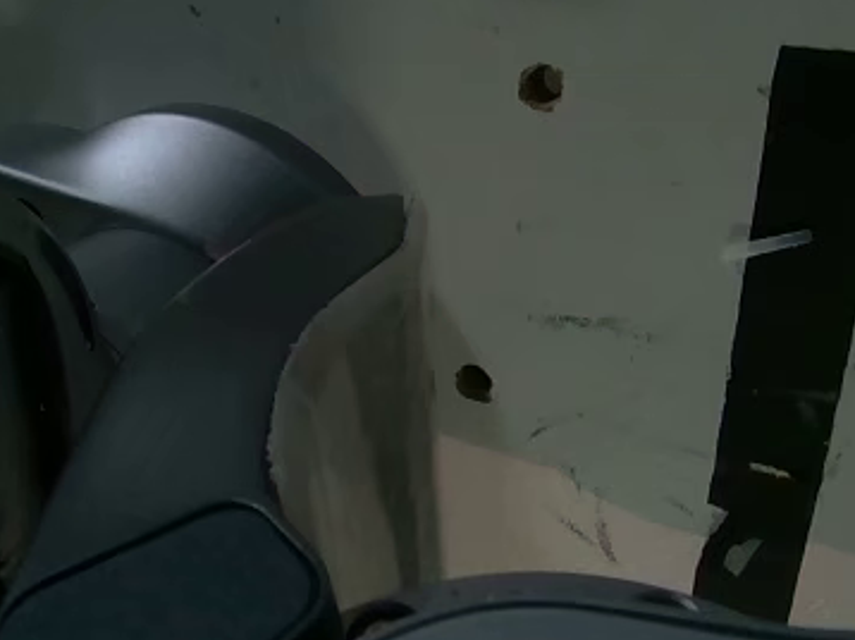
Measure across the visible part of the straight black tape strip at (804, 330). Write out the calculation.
Real size ≈ 2.0 cm
Endpoints: (739, 317), (851, 341)
Apparent size = √((851 − 739)² + (341 − 317)²) = 115 px
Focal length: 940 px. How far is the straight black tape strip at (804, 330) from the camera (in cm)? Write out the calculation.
Distance = focal length × real size / apparent size = 940 × 2.0 / 115 = 16.3 cm
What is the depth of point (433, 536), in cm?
23.4
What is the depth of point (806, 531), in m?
0.190
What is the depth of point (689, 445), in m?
0.194
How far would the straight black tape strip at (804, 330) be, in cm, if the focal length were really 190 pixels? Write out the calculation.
Distance = focal length × real size / apparent size = 190 × 2.0 / 115 = 3.3 cm
